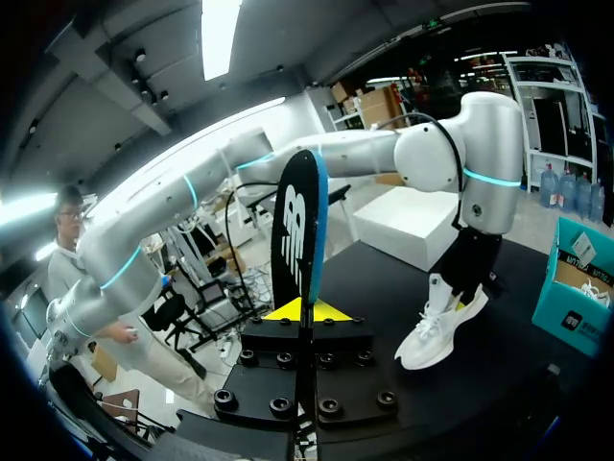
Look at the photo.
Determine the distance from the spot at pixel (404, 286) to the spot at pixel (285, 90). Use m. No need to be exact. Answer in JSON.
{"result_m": 5.27}

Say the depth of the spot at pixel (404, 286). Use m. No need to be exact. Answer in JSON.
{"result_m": 0.57}

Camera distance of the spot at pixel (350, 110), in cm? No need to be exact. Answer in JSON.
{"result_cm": 428}

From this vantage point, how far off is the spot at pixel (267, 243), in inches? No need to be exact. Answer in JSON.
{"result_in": 138}

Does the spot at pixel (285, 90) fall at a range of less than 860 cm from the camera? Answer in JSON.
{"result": true}

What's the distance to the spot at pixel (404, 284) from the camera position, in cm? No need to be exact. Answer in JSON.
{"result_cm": 58}

